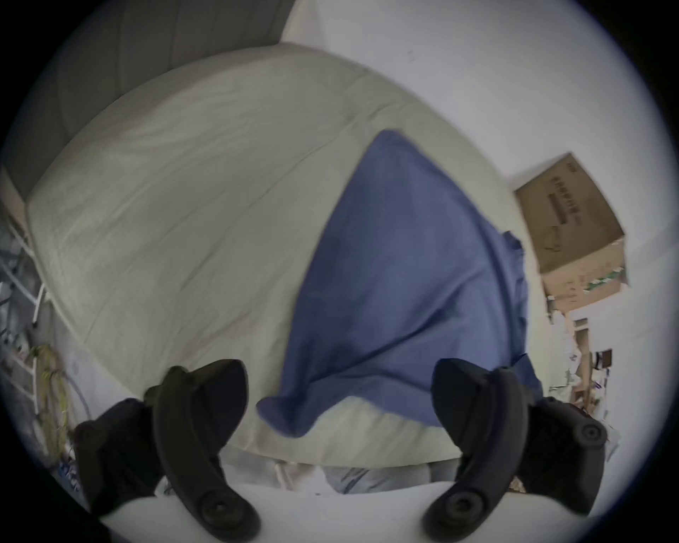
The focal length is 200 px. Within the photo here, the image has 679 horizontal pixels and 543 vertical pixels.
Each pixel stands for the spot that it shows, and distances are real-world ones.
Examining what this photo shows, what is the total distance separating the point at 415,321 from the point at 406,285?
43 millimetres

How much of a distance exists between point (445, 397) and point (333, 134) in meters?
0.333

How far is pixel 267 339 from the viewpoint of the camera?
149mm

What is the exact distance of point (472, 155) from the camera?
60.3 cm

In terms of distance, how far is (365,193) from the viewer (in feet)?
0.799

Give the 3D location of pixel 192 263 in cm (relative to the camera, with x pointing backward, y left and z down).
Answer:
(-14.0, 12.4, -0.8)

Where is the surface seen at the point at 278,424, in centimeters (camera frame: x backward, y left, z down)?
(-12.7, 4.9, 12.2)

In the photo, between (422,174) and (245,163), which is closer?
(245,163)

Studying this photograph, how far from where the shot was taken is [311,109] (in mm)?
268

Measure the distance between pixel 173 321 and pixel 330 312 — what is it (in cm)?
13.4

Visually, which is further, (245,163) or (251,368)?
(245,163)

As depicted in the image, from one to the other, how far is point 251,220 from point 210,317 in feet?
0.313

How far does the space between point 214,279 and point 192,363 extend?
7.1 centimetres

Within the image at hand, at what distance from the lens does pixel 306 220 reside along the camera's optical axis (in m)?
0.198

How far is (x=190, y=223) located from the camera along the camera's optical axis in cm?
14.8

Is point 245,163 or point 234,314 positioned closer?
point 234,314

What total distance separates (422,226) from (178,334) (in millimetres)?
305

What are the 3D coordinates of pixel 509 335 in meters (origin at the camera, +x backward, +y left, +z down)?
(-0.297, -0.341, 0.126)

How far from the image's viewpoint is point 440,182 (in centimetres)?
33.8

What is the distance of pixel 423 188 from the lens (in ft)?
0.992

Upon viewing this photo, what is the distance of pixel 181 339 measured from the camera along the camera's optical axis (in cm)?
11.9

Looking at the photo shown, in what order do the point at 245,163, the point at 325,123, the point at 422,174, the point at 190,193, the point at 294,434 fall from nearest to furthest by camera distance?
1. the point at 294,434
2. the point at 190,193
3. the point at 245,163
4. the point at 325,123
5. the point at 422,174

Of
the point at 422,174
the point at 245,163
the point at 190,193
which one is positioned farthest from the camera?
the point at 422,174
